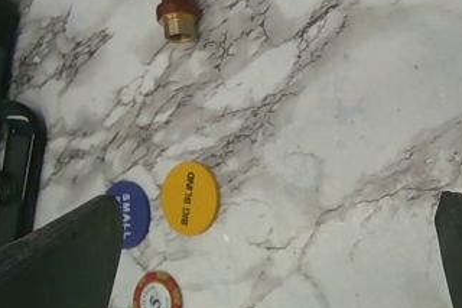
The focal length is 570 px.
How big is the sideways gap from the hand to the blue round button, and which way?
A. left 4.5 inches
B. right 4.5 inches
A
What advance is still needed to bring the fingertips level with the blue round button?
A. 2.6 inches
B. 5.6 inches
C. 12.3 inches
D. 1.2 inches
B
